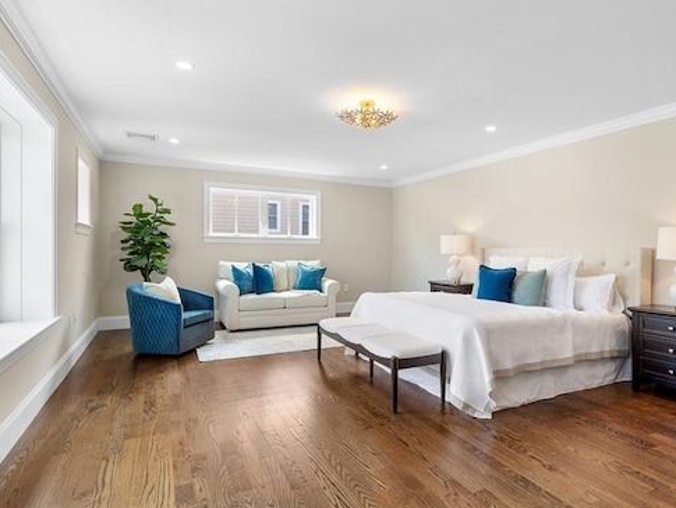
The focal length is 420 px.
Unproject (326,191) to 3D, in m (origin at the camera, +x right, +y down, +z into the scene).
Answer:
(-0.17, -1.10, 7.38)

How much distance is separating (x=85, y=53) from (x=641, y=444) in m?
4.35

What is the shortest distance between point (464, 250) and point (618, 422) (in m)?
3.19

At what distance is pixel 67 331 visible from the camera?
13.3ft

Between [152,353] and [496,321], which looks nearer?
[496,321]

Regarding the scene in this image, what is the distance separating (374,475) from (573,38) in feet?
9.03

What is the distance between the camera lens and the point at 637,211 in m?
3.73

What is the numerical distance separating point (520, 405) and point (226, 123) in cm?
379

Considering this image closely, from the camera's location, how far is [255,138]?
4.99 metres

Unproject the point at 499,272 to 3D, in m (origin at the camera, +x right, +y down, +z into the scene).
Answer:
(1.68, 0.19, 4.20)

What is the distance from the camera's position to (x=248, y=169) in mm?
6725

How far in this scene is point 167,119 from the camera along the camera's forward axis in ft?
14.3

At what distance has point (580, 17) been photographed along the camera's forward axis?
219 centimetres

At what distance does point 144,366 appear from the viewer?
4277 mm

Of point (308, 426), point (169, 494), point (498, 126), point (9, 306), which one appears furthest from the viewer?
point (498, 126)

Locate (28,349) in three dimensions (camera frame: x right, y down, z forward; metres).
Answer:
(-1.95, 0.60, 2.86)

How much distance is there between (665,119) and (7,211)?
537cm

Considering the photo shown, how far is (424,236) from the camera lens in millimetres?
6920

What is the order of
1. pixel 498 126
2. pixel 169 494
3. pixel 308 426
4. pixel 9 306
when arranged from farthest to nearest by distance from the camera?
1. pixel 498 126
2. pixel 9 306
3. pixel 308 426
4. pixel 169 494

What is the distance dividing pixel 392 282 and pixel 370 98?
4809 millimetres

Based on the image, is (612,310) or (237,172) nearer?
(612,310)

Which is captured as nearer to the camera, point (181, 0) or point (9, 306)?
point (181, 0)

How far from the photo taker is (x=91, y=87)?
3.55 meters
